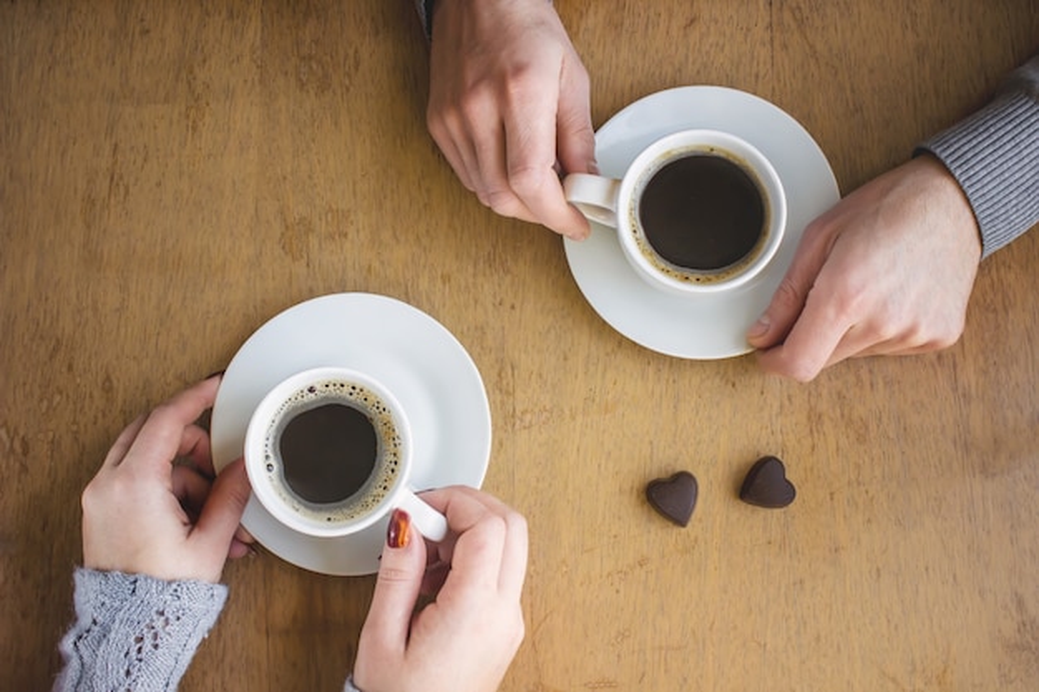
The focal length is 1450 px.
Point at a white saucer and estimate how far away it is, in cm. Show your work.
Position in the image: (380, 357)
Opposite edges: (218, 467), (470, 360)
Apparent span = √((470 - 218)² + (467 - 360)²) = 274 px
Physical span ≈ 13.8 cm
Depth = focal length × physical span / apparent span = 1450 × 13.8 / 274 = 73.0 cm
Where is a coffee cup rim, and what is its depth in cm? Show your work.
Position in the image: (261, 432)
Opposite edges: (311, 535), (334, 367)
Apparent span = √((334 - 311)² + (535 - 367)²) = 170 px
Physical span ≈ 8.1 cm
Depth = focal length × physical span / apparent span = 1450 × 8.1 / 170 = 69.1 cm
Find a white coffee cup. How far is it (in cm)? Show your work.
Position in the image: (704, 196)
Opposite edges: (566, 198), (785, 219)
Apparent span = √((785 - 566)² + (219 - 198)²) = 220 px
Physical span ≈ 11.0 cm
Depth = focal length × physical span / apparent span = 1450 × 11.0 / 220 = 72.5 cm
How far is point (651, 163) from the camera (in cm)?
72.5
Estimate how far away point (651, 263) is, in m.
0.73
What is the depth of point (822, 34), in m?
0.77
